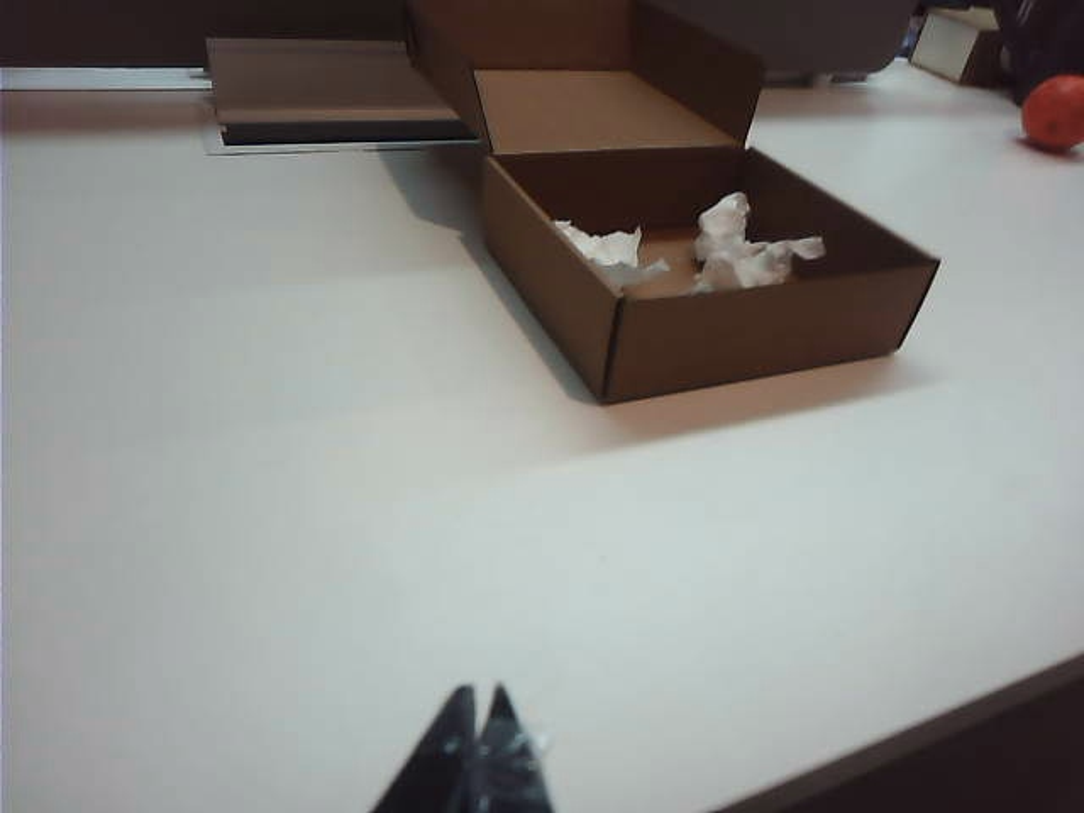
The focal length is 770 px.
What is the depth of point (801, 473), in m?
0.370
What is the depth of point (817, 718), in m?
0.266
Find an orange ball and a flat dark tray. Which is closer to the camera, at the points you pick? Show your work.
Orange ball: at (1052, 110), depth ~ 81.6 cm
Flat dark tray: at (331, 94), depth ~ 68.1 cm
Comparison: 68.1 < 81.6
Closer to the camera: flat dark tray
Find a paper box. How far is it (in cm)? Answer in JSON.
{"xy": [730, 331], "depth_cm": 39.6}
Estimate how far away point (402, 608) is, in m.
0.283
